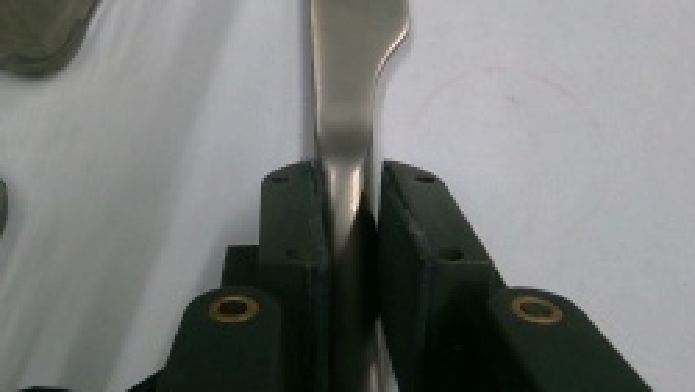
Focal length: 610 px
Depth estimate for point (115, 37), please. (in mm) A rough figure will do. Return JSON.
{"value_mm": 130}
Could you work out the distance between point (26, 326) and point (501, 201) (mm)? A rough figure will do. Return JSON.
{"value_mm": 92}
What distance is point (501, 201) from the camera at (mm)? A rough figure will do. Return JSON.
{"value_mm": 119}
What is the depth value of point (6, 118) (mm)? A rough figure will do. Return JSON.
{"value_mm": 122}
